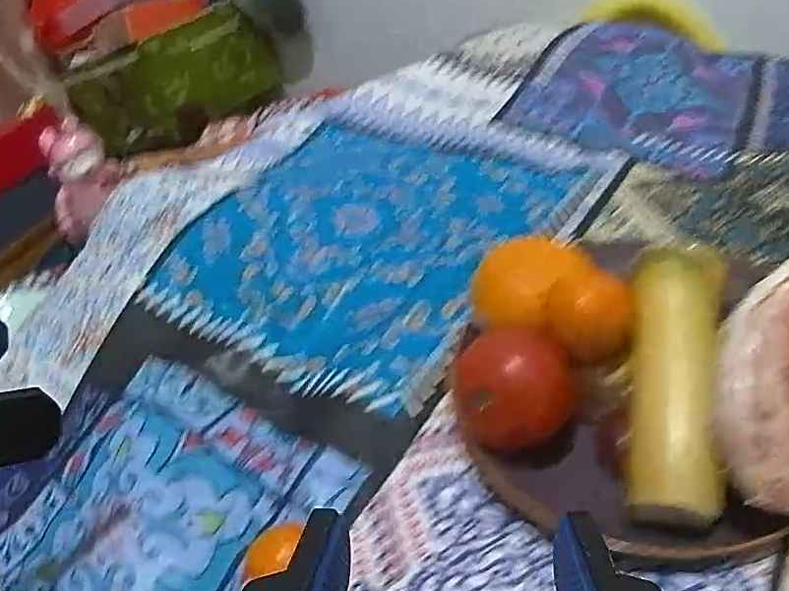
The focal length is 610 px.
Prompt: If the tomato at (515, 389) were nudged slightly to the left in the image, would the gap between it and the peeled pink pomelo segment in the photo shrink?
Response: No

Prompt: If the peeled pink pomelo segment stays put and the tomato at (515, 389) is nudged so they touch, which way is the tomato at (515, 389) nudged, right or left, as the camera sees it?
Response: Right

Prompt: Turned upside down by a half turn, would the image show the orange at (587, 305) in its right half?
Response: No

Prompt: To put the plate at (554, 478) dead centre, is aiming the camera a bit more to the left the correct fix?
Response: No

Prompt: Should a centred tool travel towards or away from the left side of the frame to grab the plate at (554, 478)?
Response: Away from

